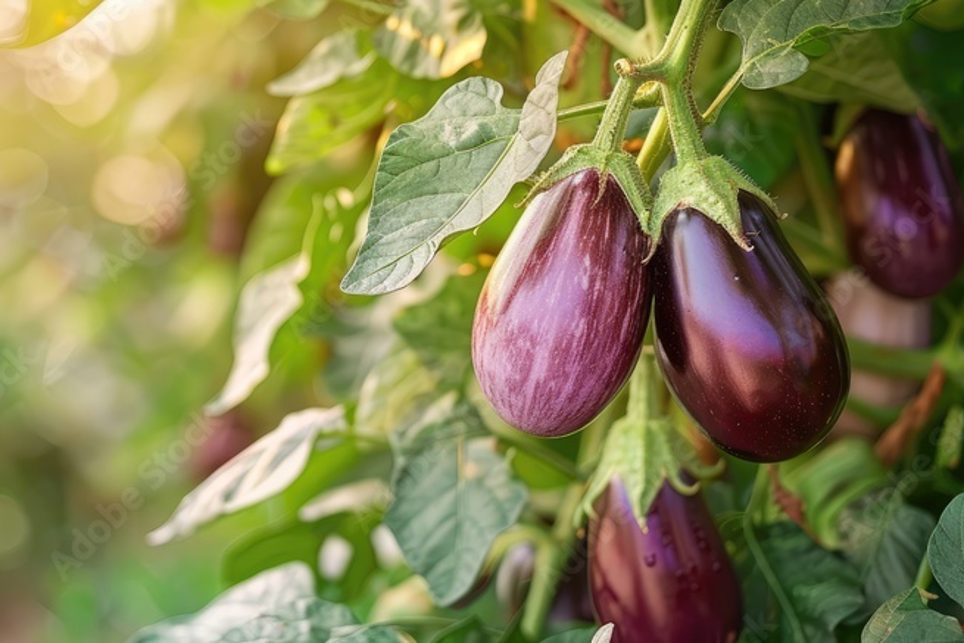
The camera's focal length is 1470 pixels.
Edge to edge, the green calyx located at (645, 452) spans 6.1 cm.
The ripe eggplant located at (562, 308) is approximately 6.8 cm in width.
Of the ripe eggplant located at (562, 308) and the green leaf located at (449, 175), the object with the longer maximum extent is the green leaf.
